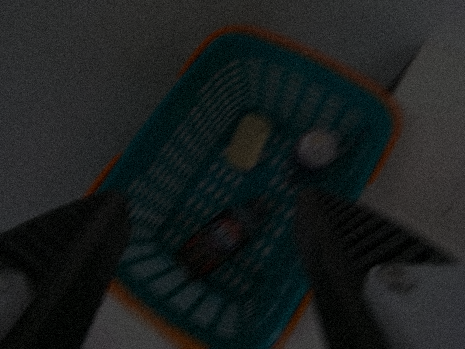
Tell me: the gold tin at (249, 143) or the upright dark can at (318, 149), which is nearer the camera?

the upright dark can

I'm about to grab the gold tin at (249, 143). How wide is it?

0.056 metres

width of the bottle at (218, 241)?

0.061 metres

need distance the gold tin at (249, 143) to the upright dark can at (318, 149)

0.144 metres

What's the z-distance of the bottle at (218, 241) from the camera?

0.435 metres

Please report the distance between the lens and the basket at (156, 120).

0.349 metres

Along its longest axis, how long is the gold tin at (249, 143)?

0.104 metres

